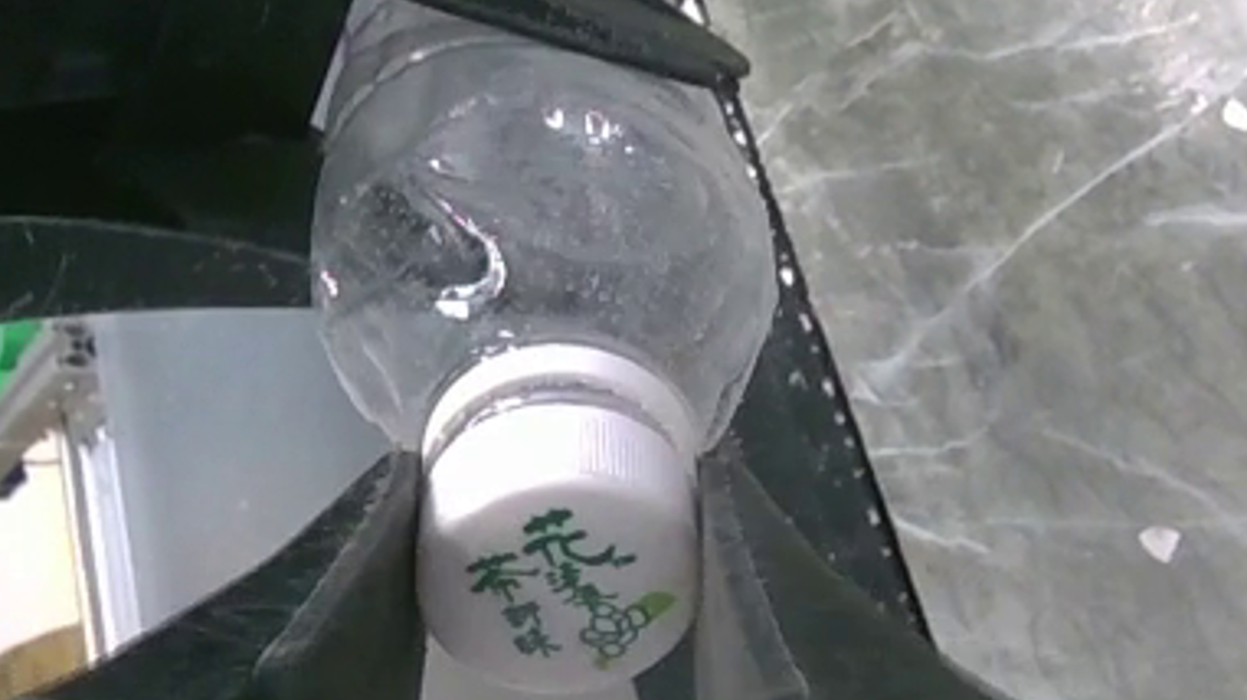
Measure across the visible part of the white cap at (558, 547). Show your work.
True size ≈ 3.8 cm
Edge pixels: (558, 348), (558, 691)
Apparent size = 691 - 348 = 343 px
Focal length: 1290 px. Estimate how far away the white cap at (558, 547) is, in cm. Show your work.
Distance = focal length · true size / apparent size = 1290 · 3.8 / 343 = 14.3 cm
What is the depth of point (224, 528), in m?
0.665
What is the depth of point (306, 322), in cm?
61.8
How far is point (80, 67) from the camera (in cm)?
20.1
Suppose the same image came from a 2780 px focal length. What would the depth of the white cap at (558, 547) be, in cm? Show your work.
Distance = focal length · true size / apparent size = 2780 · 3.8 / 343 = 30.8 cm
